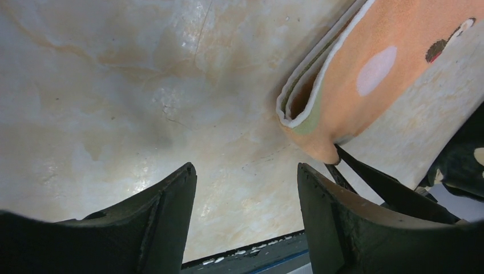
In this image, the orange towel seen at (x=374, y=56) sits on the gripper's right.
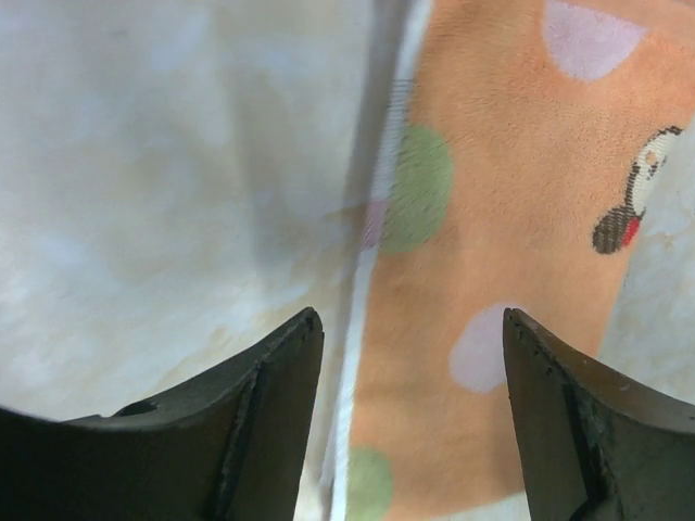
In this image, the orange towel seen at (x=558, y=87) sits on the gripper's right.
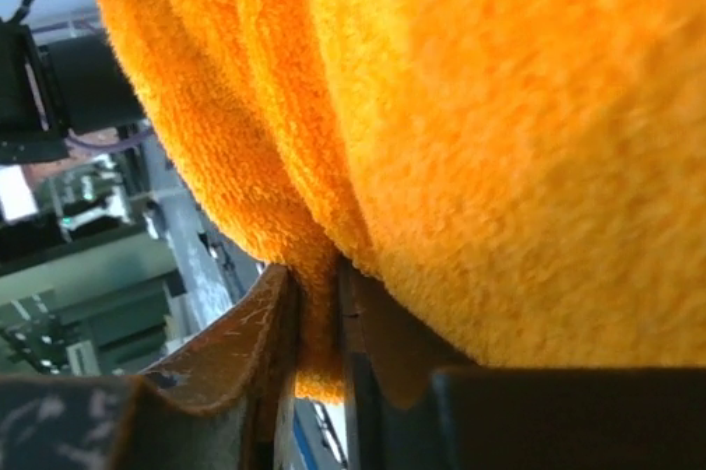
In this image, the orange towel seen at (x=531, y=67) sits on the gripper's right.
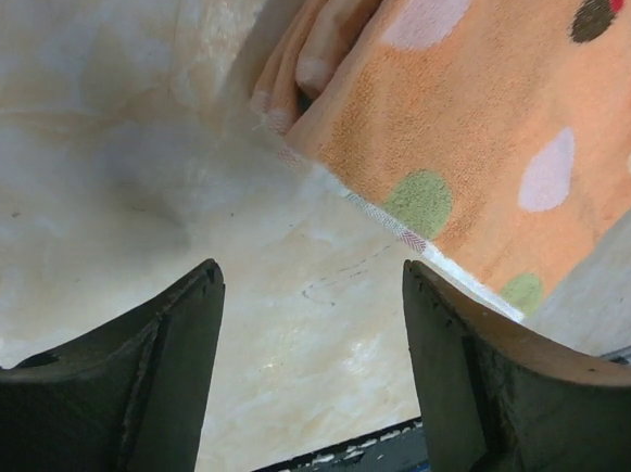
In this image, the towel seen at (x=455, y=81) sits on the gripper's right.
